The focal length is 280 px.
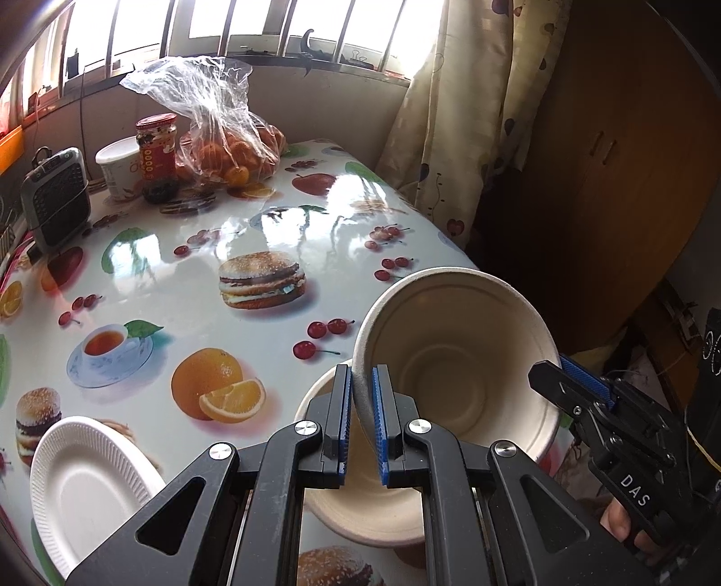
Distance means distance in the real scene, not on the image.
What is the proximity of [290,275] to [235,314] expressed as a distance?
0.08 m

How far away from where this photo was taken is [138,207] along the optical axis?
311 millimetres

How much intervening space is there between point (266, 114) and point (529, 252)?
3.046 ft

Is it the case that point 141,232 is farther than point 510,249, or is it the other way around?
point 510,249

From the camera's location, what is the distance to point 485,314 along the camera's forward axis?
6.60 inches

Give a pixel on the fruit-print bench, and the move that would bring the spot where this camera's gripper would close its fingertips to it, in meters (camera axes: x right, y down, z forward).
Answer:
(203, 270), offset (-0.169, -0.070, 0.137)

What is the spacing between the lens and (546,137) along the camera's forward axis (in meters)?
0.67

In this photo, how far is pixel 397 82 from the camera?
59.6 centimetres

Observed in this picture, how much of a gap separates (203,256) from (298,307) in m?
0.13

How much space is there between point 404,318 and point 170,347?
202mm

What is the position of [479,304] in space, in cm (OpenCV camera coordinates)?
(7.8, 0.2, 16.7)

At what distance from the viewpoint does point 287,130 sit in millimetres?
569

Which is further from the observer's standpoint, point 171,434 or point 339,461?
point 171,434

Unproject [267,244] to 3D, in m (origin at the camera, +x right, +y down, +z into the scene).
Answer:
(-0.111, -0.071, 0.320)

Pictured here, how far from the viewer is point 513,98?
1.946ft

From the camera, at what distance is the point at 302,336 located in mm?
250

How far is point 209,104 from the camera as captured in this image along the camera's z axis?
32.1cm

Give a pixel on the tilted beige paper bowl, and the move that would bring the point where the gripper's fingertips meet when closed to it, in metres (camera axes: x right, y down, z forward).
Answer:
(455,361), offset (0.066, 0.005, 0.047)

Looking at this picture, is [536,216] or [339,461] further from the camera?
[536,216]
